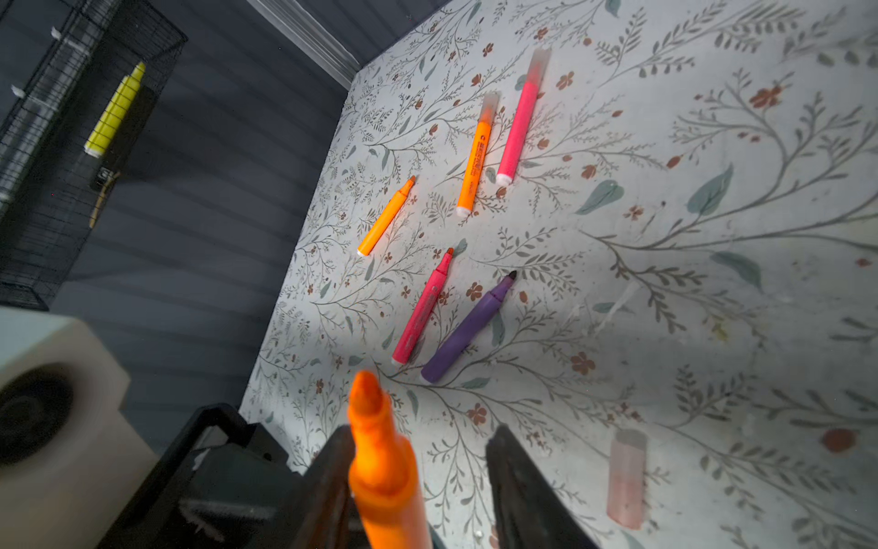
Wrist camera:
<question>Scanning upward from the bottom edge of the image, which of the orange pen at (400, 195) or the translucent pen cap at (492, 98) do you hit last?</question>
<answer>The translucent pen cap.</answer>
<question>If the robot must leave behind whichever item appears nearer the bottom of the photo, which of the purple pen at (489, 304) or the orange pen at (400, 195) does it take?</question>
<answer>The orange pen.</answer>
